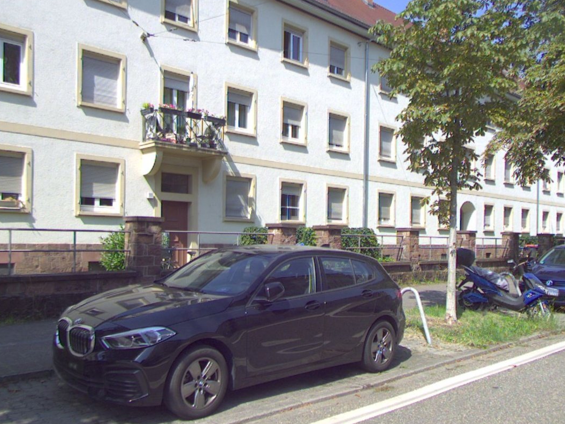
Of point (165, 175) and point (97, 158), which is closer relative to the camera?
point (97, 158)

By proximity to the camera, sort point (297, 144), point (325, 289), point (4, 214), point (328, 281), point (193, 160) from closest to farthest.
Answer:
point (325, 289), point (328, 281), point (4, 214), point (193, 160), point (297, 144)

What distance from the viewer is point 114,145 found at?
15585 mm

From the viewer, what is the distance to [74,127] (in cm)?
1473

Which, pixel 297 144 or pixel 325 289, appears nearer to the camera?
pixel 325 289

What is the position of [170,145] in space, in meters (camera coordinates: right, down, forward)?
(-3.40, -1.93, 16.02)

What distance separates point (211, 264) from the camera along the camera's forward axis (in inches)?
226

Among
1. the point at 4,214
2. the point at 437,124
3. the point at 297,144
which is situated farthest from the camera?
the point at 297,144

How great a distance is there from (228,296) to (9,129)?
11.2 metres

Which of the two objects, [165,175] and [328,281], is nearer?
[328,281]

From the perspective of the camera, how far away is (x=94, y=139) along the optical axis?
49.6 feet

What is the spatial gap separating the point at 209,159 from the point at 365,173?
889 cm

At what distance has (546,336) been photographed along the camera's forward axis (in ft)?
29.1

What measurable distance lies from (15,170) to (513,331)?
12.2 m

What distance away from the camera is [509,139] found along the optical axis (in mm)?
18224

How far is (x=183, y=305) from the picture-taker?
4544 mm

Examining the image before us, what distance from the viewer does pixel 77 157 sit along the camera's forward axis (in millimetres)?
14778

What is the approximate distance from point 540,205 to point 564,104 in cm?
2592

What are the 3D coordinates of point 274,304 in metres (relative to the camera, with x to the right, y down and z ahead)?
(-0.08, 0.87, 5.17)

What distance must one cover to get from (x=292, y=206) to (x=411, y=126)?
12.0 meters

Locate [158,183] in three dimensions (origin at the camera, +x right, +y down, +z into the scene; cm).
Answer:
(-454, -99, 1913)

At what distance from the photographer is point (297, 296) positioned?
538 cm

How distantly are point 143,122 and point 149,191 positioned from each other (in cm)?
205
